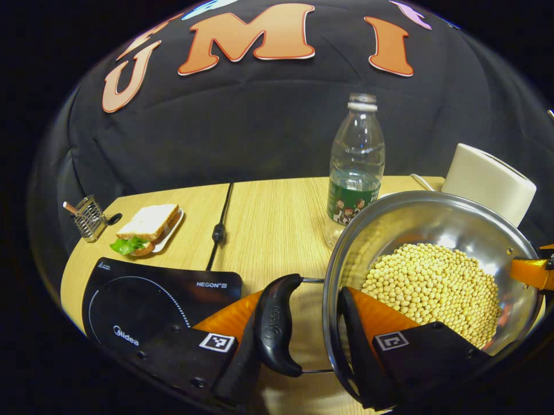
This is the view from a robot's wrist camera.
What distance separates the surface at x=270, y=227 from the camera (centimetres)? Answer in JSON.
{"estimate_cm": 30}
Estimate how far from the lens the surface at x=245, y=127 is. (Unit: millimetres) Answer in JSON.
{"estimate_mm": 424}
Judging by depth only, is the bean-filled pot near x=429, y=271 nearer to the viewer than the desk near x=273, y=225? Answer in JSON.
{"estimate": true}
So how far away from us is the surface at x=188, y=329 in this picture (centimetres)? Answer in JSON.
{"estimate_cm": 7}
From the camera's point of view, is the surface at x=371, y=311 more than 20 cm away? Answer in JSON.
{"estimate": false}
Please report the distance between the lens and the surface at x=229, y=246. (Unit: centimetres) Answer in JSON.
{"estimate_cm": 27}
